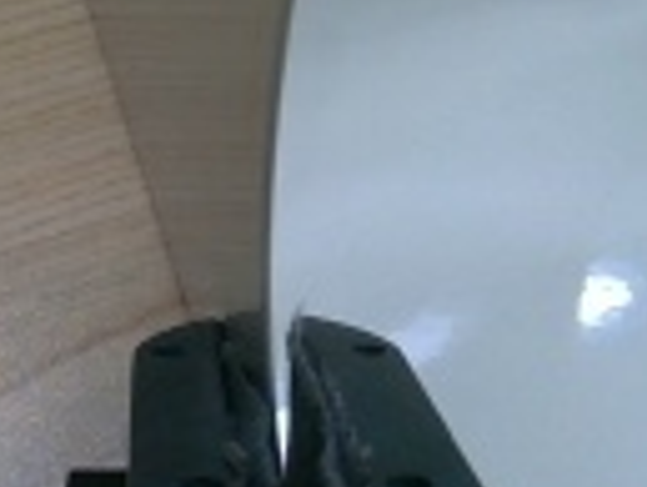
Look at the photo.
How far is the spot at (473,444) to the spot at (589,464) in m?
0.013 m.

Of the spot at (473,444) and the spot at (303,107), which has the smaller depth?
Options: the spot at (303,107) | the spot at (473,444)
the spot at (473,444)

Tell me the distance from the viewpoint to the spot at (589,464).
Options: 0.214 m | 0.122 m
0.122 m

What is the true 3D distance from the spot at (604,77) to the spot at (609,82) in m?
0.001 m.

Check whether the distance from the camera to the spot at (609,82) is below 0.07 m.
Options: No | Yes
No

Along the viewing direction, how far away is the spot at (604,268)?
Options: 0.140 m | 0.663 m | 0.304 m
0.140 m

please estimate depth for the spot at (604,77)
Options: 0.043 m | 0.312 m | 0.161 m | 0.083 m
0.161 m

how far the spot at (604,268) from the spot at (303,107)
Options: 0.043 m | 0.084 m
0.043 m

